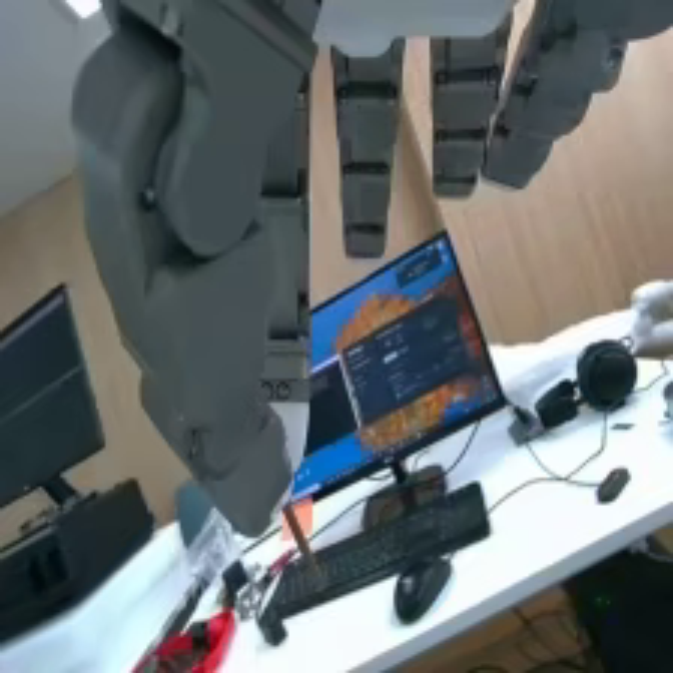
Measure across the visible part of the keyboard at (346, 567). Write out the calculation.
True span: about 43.9 cm
Endpoints: (270, 600), (486, 507)
Span in the image = sqrt((486 - 270)^2 + (600 - 507)^2) = 235 px
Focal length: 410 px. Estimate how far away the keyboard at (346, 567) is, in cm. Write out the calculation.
Depth = focal length * true span / span in the image = 410 * 43.9 / 235 = 76.6 cm
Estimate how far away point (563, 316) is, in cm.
234.4
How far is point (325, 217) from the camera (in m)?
2.614
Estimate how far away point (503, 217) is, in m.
2.366
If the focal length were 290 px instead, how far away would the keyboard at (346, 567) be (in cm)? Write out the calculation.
Depth = focal length * true span / span in the image = 290 * 43.9 / 235 = 54.2 cm
